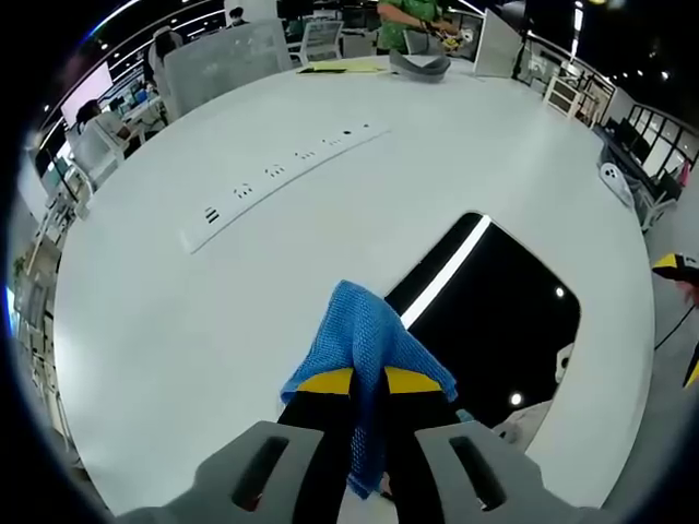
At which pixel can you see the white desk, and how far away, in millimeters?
(218,317), 149 millimeters

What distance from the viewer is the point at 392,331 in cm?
12.6

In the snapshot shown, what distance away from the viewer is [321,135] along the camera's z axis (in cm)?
27.2

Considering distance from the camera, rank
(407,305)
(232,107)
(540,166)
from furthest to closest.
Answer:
(232,107) → (540,166) → (407,305)

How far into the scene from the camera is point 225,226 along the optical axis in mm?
193

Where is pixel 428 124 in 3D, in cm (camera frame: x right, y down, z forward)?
(10.4, -22.1, 29.9)

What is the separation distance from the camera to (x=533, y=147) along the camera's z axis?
306 millimetres

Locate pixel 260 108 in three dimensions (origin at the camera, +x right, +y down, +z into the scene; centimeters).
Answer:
(-20.5, -32.1, 35.3)

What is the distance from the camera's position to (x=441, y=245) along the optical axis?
182 mm

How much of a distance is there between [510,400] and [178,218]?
36.7 cm

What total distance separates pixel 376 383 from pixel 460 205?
184mm

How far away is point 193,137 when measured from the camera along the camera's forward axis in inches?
12.95

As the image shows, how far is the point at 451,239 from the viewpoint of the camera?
0.607 ft

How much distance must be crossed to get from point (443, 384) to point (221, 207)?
0.251 metres

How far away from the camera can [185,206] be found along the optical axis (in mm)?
214

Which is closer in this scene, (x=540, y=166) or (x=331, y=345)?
(x=331, y=345)

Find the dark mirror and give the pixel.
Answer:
(492, 317)

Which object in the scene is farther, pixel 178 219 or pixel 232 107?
pixel 232 107

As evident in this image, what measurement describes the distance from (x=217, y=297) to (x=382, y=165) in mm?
209
